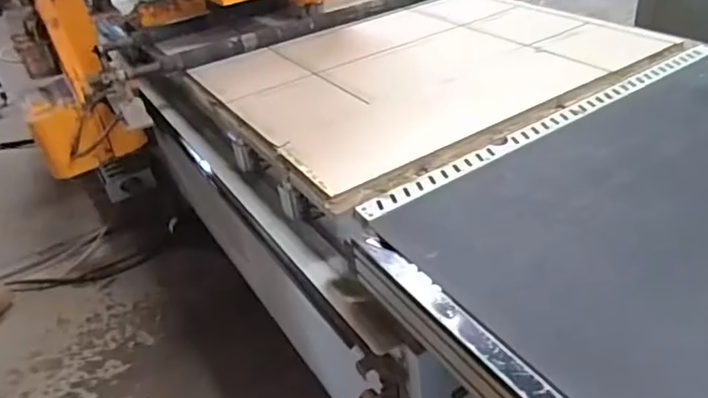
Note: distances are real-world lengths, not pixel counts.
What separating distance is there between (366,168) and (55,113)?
1.424m

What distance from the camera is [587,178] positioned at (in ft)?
3.671

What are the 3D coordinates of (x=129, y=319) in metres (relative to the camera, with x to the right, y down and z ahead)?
(-0.880, 0.471, 2.257)

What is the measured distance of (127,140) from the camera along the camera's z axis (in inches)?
85.86

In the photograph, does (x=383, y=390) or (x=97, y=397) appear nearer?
(x=383, y=390)

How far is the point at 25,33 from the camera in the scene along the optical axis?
208.4 cm

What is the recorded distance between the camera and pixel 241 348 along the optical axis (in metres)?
1.948

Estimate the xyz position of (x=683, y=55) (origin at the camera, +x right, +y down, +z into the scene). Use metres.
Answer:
(0.979, -0.426, 1.569)

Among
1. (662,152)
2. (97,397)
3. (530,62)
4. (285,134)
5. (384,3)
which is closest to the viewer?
(662,152)

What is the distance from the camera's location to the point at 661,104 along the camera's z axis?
1359 mm

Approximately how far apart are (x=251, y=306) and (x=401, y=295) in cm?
121.9

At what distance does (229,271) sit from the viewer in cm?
222.2

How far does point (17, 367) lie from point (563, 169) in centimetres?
206.3

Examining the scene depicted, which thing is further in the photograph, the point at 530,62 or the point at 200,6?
the point at 200,6

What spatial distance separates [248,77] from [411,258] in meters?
0.964

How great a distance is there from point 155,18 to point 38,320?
4.321ft

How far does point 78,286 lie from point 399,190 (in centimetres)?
194.2

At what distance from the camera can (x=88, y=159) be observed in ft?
7.159

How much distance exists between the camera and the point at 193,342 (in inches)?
80.03

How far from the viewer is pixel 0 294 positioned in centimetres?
247.7

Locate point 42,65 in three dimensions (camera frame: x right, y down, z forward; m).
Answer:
(-1.189, -0.516, 2.170)

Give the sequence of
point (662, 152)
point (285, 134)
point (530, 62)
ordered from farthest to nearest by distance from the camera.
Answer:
1. point (530, 62)
2. point (285, 134)
3. point (662, 152)

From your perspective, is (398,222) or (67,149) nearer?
(398,222)
